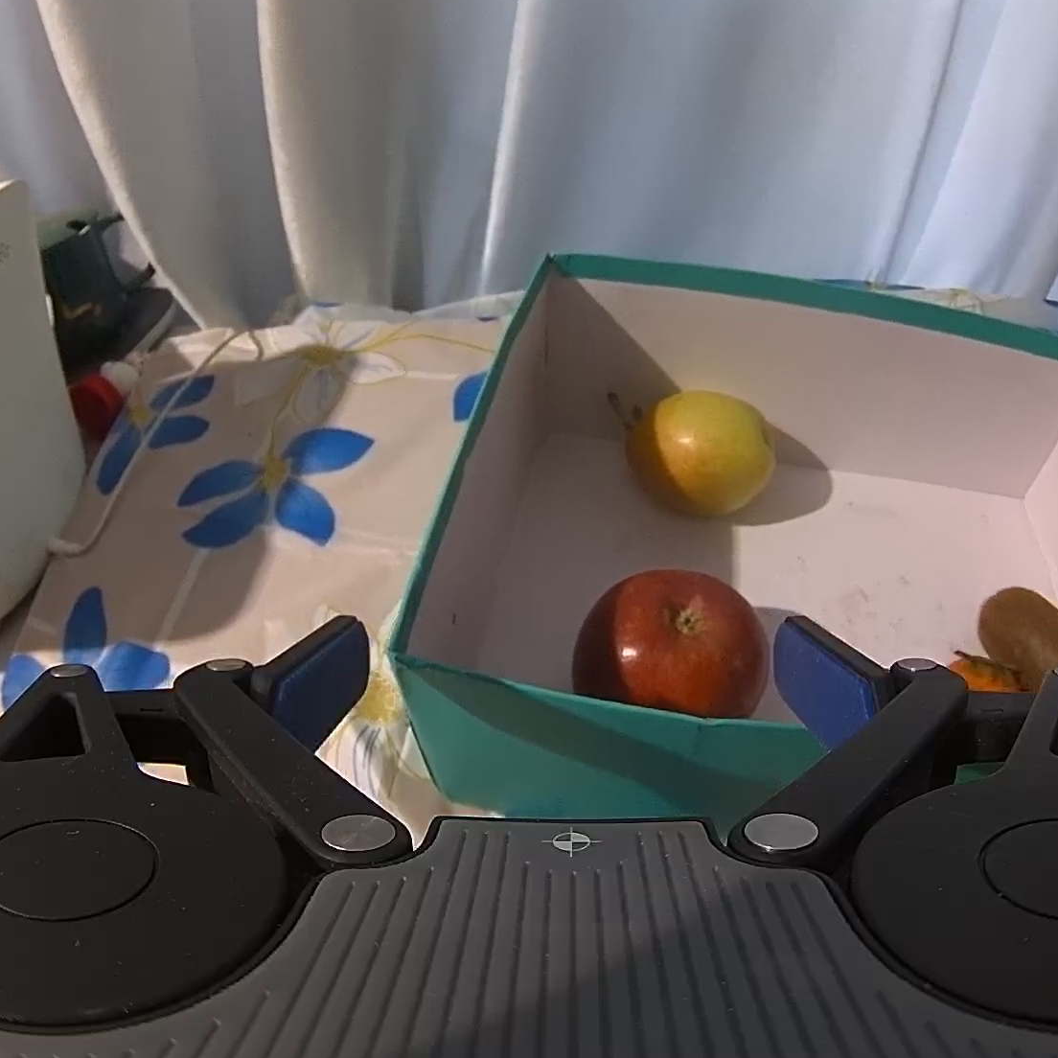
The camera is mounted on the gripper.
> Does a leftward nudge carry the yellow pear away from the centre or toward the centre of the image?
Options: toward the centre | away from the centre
toward the centre
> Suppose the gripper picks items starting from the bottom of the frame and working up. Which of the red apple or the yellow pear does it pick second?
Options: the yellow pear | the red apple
the yellow pear
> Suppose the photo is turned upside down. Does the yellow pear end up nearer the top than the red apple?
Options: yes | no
no
